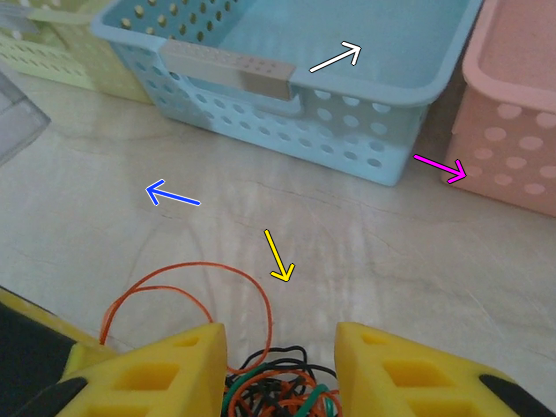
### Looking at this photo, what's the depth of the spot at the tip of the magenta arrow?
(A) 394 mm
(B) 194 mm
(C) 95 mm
(B)

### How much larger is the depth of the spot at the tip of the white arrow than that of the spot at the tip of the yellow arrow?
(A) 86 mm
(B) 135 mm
(A)

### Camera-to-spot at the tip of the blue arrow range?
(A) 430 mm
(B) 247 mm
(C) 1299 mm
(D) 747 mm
(B)

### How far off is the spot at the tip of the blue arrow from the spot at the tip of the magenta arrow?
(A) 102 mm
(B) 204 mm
(B)

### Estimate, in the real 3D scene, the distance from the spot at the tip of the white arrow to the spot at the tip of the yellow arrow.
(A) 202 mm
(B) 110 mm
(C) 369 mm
(A)

